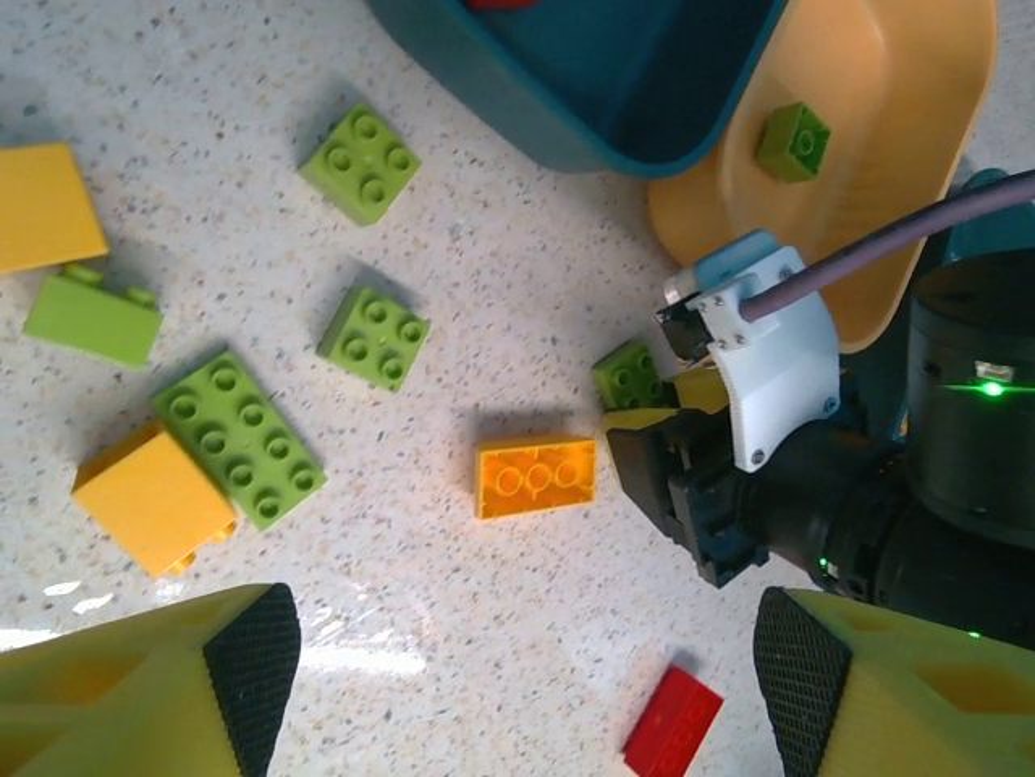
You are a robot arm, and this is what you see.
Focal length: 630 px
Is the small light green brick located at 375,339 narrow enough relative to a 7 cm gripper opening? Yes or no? Yes
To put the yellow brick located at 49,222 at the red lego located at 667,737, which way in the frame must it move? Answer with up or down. Down
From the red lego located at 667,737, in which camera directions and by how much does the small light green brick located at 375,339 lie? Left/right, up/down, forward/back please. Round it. 14 cm left, 22 cm up, 12 cm back
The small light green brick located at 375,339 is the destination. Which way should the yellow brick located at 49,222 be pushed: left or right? Right
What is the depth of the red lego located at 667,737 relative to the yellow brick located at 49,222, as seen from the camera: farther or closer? Farther
